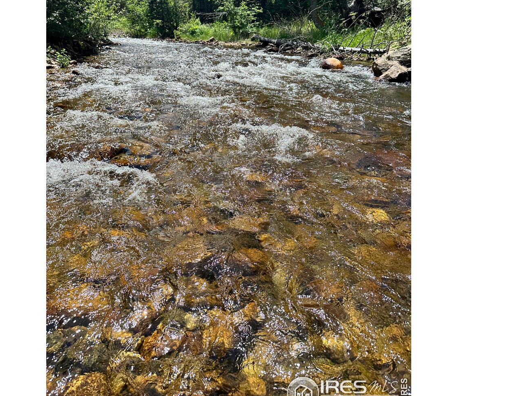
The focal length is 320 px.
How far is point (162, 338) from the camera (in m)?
1.194
